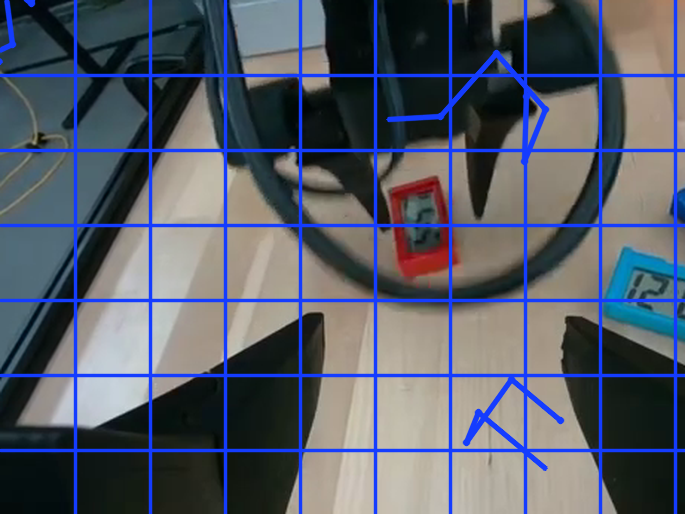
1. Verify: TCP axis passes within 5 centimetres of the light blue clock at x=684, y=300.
no
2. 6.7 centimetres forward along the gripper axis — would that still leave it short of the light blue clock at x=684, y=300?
yes
